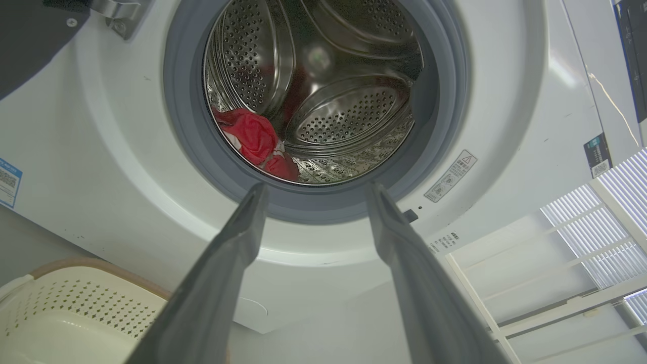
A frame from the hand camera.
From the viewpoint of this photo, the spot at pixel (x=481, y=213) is 34.2 centimetres away.
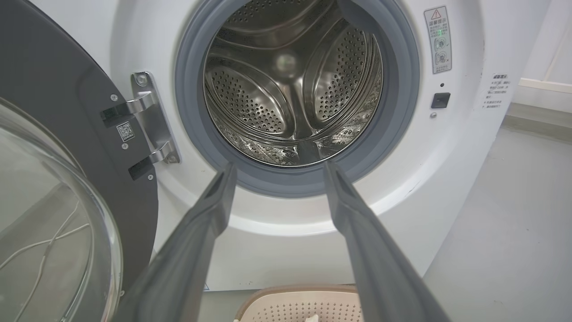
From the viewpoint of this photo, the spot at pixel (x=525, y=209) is 71.5 centimetres away.
